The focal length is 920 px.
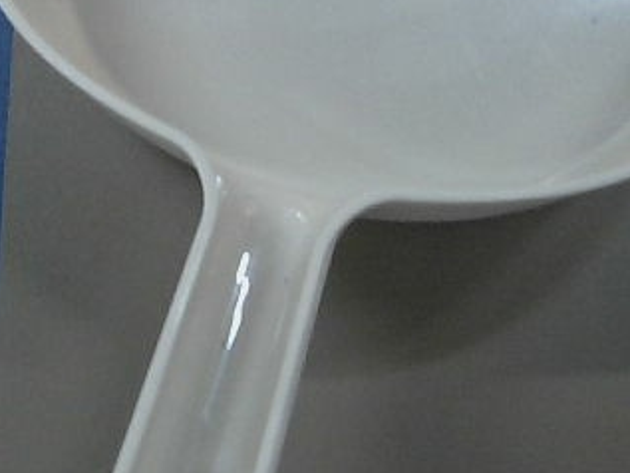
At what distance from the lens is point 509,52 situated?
281 millimetres

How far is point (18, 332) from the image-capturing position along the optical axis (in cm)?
26.5

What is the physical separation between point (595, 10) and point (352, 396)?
13.5cm

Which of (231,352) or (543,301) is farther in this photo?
(543,301)

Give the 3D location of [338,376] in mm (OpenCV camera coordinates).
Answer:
(7, 40, 264)

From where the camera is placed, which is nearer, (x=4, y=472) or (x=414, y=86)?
(x=4, y=472)

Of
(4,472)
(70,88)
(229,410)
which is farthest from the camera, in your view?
(70,88)

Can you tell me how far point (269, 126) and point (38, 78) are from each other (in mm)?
74

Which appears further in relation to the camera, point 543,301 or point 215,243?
point 543,301

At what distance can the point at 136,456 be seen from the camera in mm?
189

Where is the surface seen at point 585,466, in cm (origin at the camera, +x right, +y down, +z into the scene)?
(7.3, 6.2, 26.1)

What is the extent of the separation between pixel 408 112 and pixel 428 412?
0.087 m

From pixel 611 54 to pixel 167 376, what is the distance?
168mm

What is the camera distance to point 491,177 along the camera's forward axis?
0.894 ft

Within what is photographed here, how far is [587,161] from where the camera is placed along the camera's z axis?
0.269m

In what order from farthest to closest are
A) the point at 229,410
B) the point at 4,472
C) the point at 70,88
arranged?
the point at 70,88
the point at 4,472
the point at 229,410

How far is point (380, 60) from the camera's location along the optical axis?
11.03 inches

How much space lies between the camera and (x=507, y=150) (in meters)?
0.275

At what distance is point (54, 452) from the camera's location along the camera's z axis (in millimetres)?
259

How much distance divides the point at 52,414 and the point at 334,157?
0.362 ft

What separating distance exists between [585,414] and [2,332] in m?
0.166

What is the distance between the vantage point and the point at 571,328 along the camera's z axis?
26.8cm

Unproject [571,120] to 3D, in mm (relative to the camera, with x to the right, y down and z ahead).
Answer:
(74, -34, 277)
